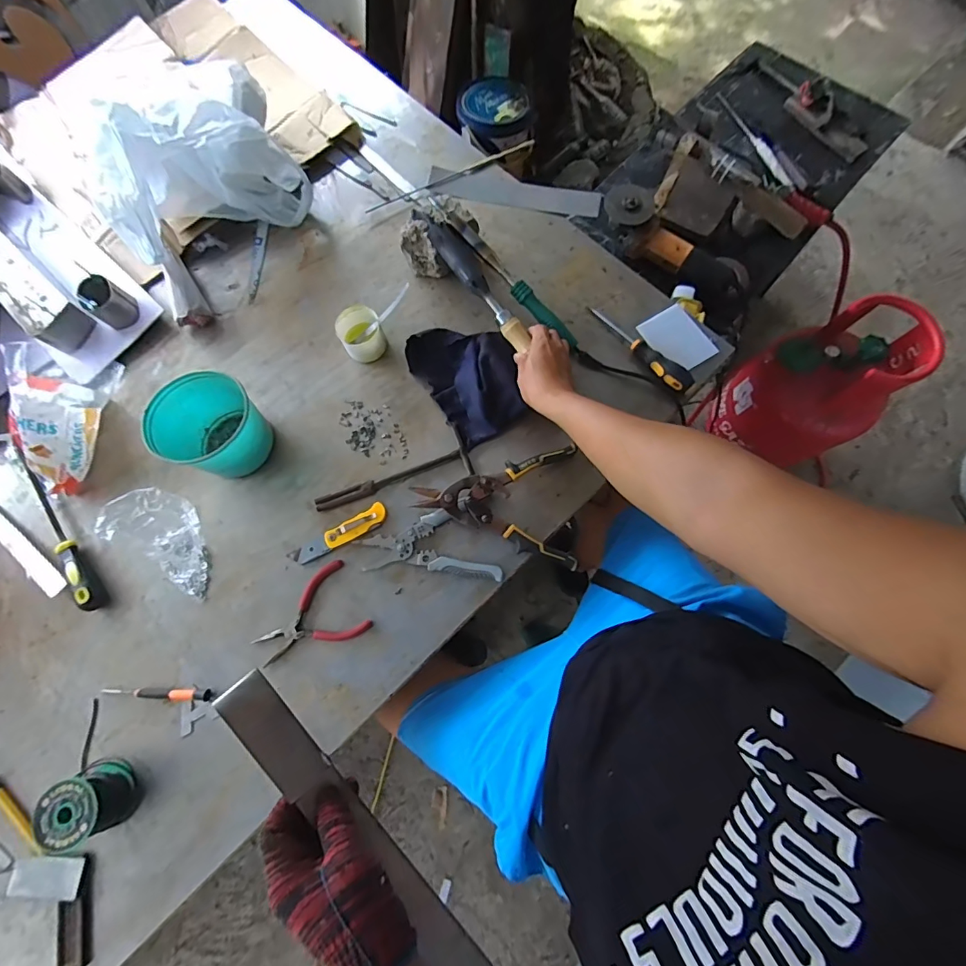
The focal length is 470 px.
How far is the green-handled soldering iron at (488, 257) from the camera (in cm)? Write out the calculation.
Edge pixels: (430, 197), (577, 342)
True size across the line of sight: about 31.0 cm
Size in pixels = sqrt((577 - 430)^2 + (342 - 197)^2) = 206 px
Depth = focal length * true size / size in pixels = 470 * 31.0 / 206 = 70.7 cm
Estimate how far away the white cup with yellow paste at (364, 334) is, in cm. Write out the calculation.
Edge pixels: (349, 306), (372, 363)
True size across the line of sight: about 9.2 cm
Size in pixels = sqrt((372 - 349)^2 + (363 - 306)^2) = 61 px
Depth = focal length * true size / size in pixels = 470 * 9.2 / 61 = 70.9 cm
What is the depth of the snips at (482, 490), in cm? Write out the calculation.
Edge pixels: (413, 489), (575, 568)
True size across the line of sight: about 24.5 cm
Size in pixels = sqrt((575 - 413)^2 + (568 - 489)^2) = 180 px
Depth = focal length * true size / size in pixels = 470 * 24.5 / 180 = 64.0 cm
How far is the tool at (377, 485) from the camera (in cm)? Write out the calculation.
Edge pixels: (317, 511), (460, 431)
True size across the line of sight: about 23.5 cm
Size in pixels = sqrt((460 - 317)^2 + (511 - 431)^2) = 164 px
Depth = focal length * true size / size in pixels = 470 * 23.5 / 164 = 67.3 cm
